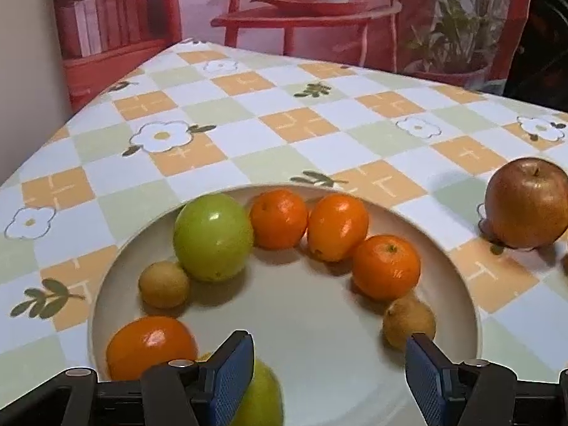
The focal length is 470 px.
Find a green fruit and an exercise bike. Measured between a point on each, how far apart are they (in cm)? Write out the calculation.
Green fruit: at (212, 233), depth ~ 23.8 cm
Exercise bike: at (557, 69), depth ~ 129.4 cm
Difference across the image ~ 93.8 cm
Depth difference = 129.4 - 23.8 = 105.6 cm
Straight-line distance = sqrt(difference across the image**2 + depth difference**2) = sqrt(93.8**2 + 105.6**2) = 141.2 cm
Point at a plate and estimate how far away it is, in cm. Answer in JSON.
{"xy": [352, 415], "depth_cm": 20.9}
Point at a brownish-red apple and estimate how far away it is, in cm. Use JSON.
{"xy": [529, 197], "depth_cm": 28.1}
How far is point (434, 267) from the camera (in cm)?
26.7
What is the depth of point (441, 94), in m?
0.518
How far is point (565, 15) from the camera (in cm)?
118.1
